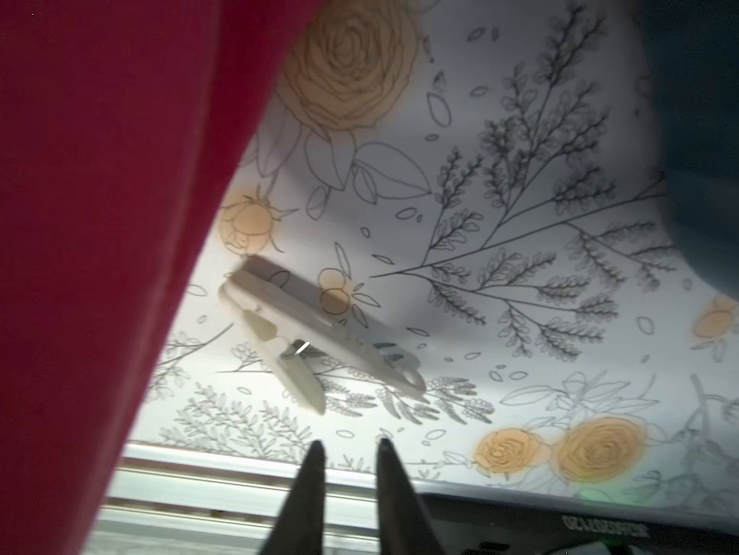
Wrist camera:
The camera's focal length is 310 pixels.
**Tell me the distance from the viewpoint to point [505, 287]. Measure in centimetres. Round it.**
11 centimetres

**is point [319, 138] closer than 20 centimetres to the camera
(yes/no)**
yes

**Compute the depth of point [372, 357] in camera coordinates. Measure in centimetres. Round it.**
12 centimetres

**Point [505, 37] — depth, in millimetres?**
86 millimetres

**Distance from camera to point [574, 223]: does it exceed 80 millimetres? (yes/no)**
yes

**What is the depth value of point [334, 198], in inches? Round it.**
4 inches

